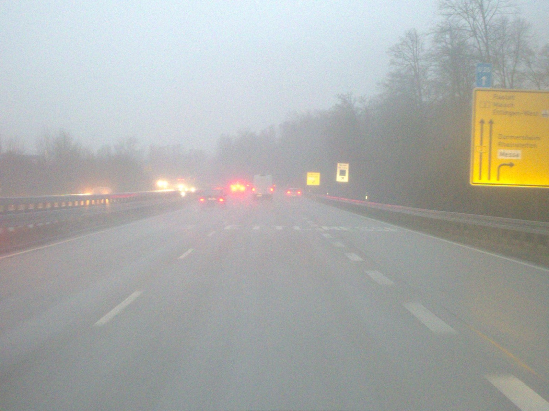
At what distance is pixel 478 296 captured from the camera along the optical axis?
4234cm

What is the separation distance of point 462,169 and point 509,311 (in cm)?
539

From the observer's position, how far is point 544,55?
41890mm

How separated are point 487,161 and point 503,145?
80 cm

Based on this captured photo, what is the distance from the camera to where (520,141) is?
138 ft

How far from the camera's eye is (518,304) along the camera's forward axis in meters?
42.2

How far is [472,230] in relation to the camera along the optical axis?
4249 centimetres

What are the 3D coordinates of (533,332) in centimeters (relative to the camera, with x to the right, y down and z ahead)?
(928, 452, 4212)

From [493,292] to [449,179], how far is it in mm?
4339

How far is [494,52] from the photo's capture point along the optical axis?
4220cm

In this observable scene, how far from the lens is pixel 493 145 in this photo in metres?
42.3

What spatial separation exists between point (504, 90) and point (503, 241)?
5.41m

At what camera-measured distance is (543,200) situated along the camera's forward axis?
42165mm

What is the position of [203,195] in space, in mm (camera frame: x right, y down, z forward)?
(-4484, -669, 74901)

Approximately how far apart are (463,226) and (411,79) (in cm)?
560

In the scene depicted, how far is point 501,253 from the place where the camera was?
42.3 m

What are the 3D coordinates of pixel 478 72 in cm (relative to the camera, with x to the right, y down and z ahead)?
(735, -476, 4226)

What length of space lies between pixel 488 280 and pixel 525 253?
1629 mm
